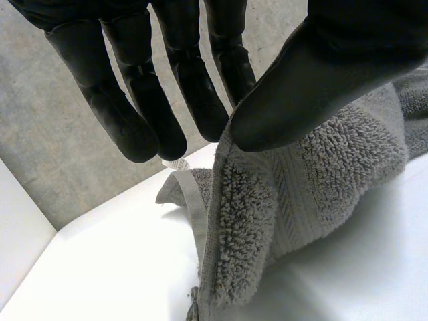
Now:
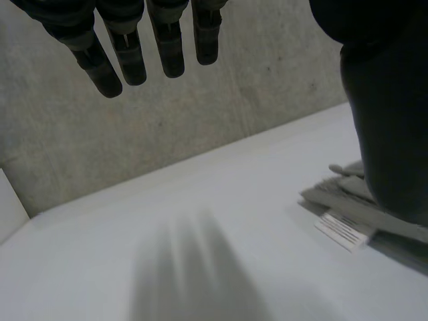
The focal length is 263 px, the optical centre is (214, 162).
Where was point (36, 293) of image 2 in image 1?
out of view
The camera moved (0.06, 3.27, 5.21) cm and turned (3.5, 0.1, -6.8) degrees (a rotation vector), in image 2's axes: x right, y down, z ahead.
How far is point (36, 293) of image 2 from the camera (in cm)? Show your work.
In image 1: out of view, so can't triangulate
Depth: about 30.8 cm
